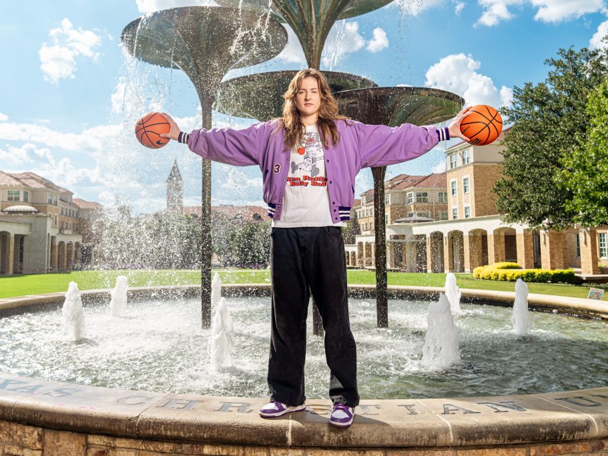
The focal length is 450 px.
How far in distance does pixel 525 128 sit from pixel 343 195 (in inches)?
899

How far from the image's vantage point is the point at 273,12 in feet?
25.4

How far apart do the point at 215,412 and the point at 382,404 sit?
1.06m

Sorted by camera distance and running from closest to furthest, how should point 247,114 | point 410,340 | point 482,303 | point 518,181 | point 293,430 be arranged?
point 293,430, point 410,340, point 247,114, point 482,303, point 518,181

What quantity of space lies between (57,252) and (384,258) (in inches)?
1834

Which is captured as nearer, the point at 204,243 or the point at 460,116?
the point at 460,116

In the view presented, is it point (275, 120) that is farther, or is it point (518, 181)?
point (518, 181)

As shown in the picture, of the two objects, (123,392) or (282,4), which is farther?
(282,4)

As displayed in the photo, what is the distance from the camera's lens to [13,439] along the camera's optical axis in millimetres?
2972

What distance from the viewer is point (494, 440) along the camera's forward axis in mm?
2518

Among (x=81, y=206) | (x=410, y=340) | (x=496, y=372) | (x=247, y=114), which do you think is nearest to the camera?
(x=496, y=372)

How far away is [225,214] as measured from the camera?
262 ft

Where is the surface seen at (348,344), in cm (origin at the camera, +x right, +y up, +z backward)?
(27, -70, -271)

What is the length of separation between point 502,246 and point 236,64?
29.4 m

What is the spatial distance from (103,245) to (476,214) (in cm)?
6369

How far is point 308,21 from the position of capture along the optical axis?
23.7ft

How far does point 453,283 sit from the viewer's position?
11432mm

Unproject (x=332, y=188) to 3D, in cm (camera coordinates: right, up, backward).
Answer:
(17, 24, -273)

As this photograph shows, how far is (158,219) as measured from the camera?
74.1 m

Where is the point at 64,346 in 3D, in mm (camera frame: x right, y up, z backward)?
(-3484, -1729, -6576)

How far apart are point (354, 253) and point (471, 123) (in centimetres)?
5480

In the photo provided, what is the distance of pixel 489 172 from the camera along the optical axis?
38311mm

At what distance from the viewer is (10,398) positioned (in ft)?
9.82
